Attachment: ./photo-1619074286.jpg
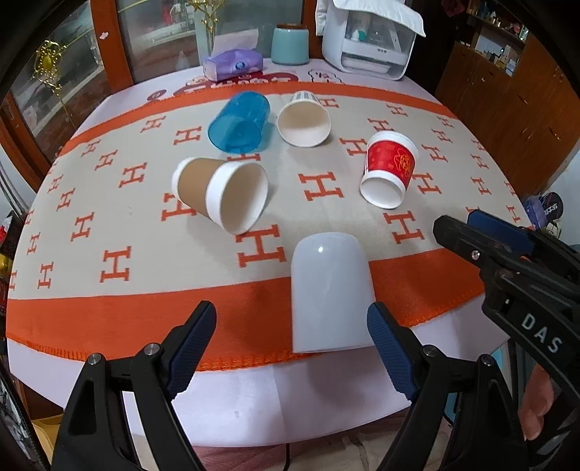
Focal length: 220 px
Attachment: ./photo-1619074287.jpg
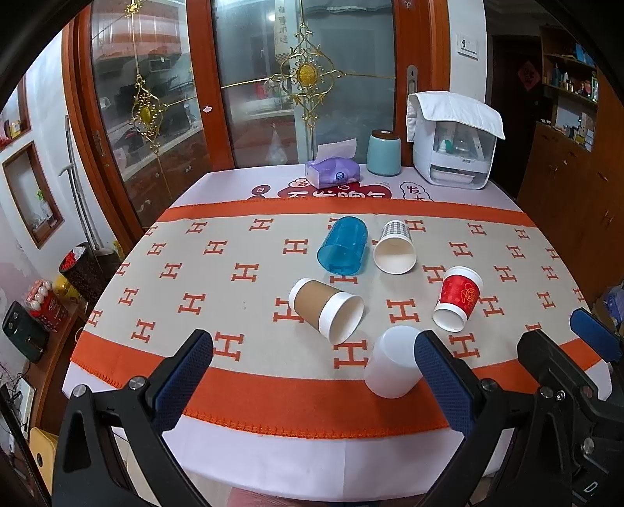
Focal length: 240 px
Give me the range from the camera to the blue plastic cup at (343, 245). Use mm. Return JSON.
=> {"estimate_mm": 362}
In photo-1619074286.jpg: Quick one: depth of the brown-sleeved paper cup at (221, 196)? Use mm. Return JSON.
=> {"estimate_mm": 166}
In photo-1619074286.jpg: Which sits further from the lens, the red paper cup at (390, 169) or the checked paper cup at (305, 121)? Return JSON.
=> {"estimate": "checked paper cup"}
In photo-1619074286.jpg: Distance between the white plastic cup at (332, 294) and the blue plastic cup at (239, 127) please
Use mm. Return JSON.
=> {"estimate_mm": 224}
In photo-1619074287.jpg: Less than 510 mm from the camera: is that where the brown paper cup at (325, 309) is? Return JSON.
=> {"estimate": true}
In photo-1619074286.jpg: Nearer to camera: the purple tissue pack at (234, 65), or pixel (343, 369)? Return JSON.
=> {"estimate": "pixel (343, 369)"}
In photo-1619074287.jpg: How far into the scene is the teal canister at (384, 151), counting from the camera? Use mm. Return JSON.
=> {"estimate_mm": 636}
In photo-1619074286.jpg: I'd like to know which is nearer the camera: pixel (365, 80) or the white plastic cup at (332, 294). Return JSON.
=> {"estimate": "white plastic cup at (332, 294)"}
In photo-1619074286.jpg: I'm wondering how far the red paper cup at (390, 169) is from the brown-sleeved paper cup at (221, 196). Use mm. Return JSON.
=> {"estimate_mm": 171}
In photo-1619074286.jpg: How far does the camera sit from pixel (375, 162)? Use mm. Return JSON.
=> {"estimate_mm": 221}
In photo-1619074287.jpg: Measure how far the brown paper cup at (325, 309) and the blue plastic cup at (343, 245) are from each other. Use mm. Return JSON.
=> {"estimate_mm": 123}
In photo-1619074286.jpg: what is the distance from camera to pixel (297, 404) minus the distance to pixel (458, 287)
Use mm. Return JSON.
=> {"estimate_mm": -53}
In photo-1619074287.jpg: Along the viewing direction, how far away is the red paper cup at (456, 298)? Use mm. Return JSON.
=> {"estimate_mm": 281}
